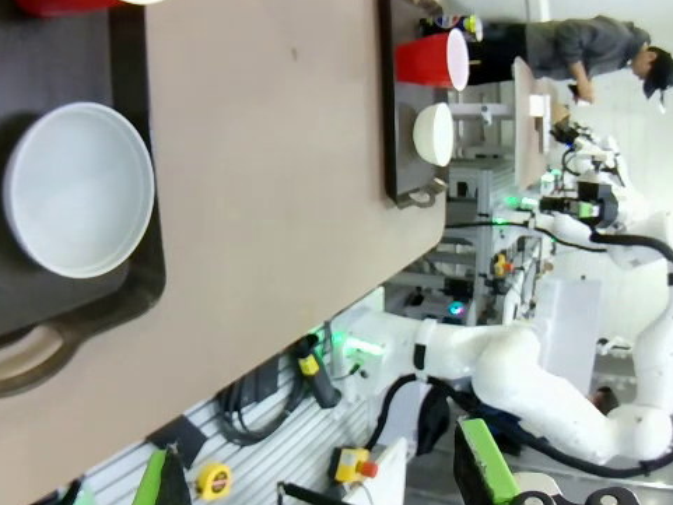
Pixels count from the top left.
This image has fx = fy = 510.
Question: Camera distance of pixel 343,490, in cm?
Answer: roughly 154.7 centimeters

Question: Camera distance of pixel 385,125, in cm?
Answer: roughly 94.2 centimeters

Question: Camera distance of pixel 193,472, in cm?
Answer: roughly 82.9 centimeters

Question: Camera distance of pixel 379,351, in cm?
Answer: roughly 120.5 centimeters

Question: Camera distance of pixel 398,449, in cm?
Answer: roughly 190.1 centimeters

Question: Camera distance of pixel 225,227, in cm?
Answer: roughly 57.7 centimeters

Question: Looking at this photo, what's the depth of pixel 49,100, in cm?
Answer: roughly 31.2 centimeters

